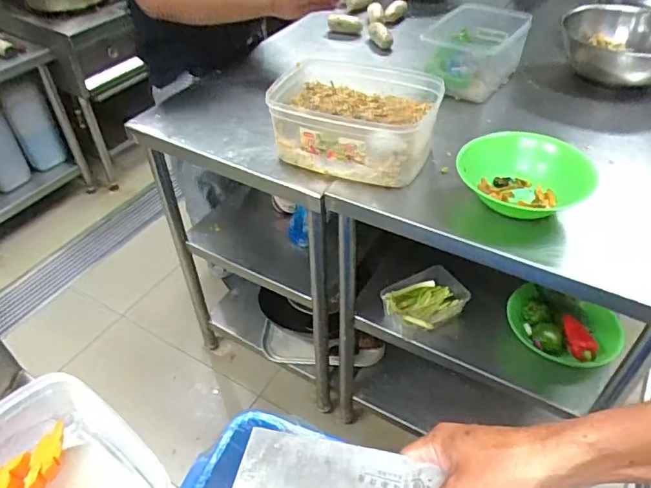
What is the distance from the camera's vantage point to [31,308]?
1.673 meters

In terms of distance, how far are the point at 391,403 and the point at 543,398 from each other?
0.459 meters

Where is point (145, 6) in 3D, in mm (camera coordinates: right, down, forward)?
(-373, -494, 1066)

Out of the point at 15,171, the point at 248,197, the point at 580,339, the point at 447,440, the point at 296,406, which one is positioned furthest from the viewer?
the point at 15,171

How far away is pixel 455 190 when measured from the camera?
0.928m

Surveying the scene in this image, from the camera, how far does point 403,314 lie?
3.489 feet

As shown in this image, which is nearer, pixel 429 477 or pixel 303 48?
pixel 429 477

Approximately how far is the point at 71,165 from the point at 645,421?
2104 mm

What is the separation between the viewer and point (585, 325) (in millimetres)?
1010

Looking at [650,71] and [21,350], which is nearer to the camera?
[650,71]

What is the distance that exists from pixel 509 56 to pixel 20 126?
5.481 feet

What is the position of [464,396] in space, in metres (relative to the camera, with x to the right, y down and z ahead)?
(0.362, 0.399, 1.340)

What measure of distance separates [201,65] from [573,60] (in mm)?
841

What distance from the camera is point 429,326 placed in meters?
1.029

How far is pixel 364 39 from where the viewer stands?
4.468 ft

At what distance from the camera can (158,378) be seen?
1.498 m

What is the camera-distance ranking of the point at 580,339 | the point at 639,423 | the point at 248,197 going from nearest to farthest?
1. the point at 639,423
2. the point at 580,339
3. the point at 248,197

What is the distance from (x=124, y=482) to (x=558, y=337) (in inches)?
32.88

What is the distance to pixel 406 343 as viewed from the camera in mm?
1115

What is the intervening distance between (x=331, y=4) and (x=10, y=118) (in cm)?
130.2

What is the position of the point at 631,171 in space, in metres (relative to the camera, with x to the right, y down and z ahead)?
(0.586, -0.139, 0.981)

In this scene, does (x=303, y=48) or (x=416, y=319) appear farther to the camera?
(x=303, y=48)

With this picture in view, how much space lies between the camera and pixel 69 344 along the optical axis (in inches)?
64.03
